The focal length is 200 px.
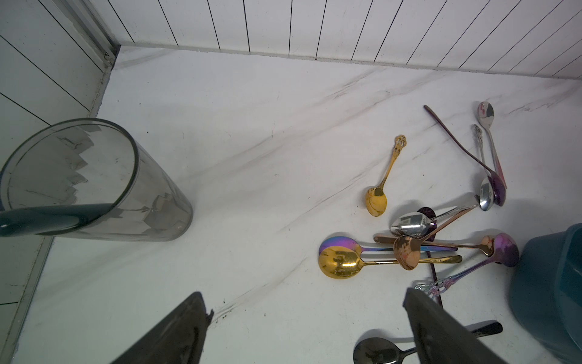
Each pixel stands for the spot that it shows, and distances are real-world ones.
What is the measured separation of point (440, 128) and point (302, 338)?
0.390 metres

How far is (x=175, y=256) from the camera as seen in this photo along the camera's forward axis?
247 millimetres

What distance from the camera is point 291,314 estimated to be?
0.802 ft

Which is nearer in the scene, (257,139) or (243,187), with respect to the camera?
(243,187)

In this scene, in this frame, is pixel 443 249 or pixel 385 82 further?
pixel 385 82

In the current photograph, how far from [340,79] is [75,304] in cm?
46.7

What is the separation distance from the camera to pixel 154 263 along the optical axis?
242mm

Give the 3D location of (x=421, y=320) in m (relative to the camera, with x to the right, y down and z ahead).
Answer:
(0.047, 0.050, 0.080)

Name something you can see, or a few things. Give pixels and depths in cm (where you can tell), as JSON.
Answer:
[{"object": "smoky cup", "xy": [94, 183]}, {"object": "marble table", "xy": [251, 158], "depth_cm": 30.4}]

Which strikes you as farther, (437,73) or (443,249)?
(437,73)

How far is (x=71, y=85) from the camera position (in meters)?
0.305

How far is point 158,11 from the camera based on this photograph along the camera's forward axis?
0.318 meters

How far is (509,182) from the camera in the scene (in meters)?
0.355

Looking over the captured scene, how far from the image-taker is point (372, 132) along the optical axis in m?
0.350

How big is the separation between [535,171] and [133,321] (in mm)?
649

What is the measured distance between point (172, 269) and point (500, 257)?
1.438ft

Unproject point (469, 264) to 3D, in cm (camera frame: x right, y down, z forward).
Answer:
(24.1, 11.0, 29.4)

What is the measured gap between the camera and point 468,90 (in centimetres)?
41.9
